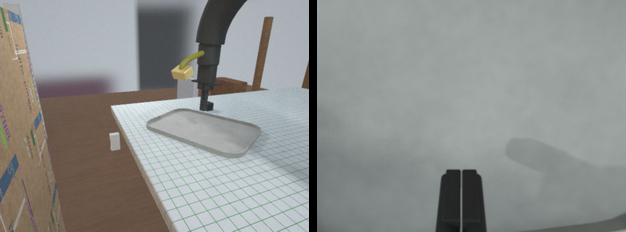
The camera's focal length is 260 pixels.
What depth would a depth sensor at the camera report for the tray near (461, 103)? 18.5cm
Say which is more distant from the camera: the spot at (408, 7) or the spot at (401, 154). the spot at (401, 154)
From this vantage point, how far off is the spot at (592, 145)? 20.3cm
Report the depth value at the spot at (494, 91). 18.1cm
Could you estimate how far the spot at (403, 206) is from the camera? 22.6cm
